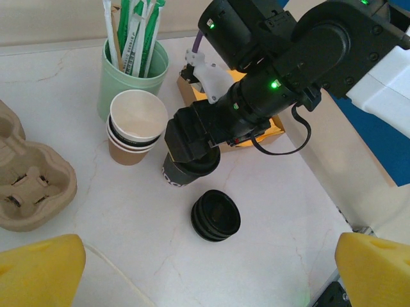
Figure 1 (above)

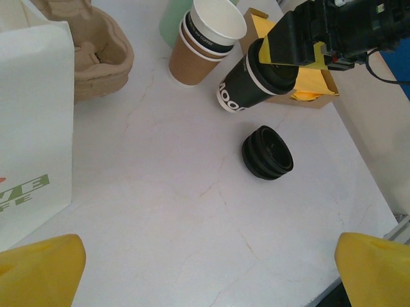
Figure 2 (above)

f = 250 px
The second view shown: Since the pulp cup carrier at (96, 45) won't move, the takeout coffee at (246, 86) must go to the left in the image to meet it.
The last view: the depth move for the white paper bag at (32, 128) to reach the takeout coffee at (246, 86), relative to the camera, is farther
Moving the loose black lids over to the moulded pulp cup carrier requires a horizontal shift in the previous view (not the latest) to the left.
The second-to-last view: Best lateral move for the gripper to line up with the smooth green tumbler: left.
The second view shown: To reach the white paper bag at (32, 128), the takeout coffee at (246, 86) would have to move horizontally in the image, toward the left.
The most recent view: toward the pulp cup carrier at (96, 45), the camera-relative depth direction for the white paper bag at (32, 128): farther
